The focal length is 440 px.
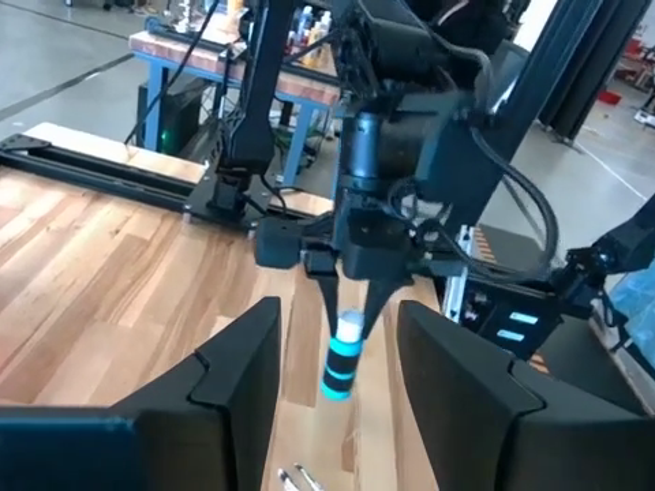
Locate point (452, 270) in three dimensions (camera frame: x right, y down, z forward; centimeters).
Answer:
(10.9, 2.2, 39.4)

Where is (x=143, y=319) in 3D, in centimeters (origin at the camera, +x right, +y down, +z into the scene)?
(-21.6, 8.7, 50.5)

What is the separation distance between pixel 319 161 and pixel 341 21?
2.802 meters

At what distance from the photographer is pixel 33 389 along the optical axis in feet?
1.300

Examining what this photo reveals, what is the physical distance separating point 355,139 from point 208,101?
2542mm

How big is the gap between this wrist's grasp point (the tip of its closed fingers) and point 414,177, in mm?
235

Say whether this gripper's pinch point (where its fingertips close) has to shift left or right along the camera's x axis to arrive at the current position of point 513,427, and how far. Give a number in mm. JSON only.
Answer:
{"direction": "right", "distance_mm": 22}

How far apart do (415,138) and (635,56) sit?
676.4 centimetres

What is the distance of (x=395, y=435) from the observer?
47.6 cm

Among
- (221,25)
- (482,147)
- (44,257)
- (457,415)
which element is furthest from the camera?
(221,25)

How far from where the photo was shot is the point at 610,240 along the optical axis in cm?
71.1

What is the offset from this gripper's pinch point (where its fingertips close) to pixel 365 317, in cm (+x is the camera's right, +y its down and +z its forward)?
(3.2, 4.8, 31.5)

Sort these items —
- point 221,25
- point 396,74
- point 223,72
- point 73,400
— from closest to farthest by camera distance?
1. point 396,74
2. point 73,400
3. point 223,72
4. point 221,25

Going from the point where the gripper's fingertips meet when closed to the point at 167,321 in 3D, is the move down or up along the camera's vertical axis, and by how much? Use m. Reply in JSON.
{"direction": "down", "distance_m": 0.070}

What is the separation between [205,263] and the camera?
2.032ft

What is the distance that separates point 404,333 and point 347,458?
38.7 cm

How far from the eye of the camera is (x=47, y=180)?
26.53 inches

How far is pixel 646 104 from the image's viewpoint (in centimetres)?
557.0

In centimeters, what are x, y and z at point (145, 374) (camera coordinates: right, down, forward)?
(-19.0, 13.4, 44.6)

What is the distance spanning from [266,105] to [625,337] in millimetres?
2336

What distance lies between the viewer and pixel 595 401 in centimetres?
6.3

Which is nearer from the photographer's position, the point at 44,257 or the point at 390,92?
the point at 390,92

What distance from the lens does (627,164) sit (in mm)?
5267

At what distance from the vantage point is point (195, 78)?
2.272 m

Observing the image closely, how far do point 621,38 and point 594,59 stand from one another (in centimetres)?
30.6

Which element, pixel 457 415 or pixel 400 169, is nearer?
pixel 457 415
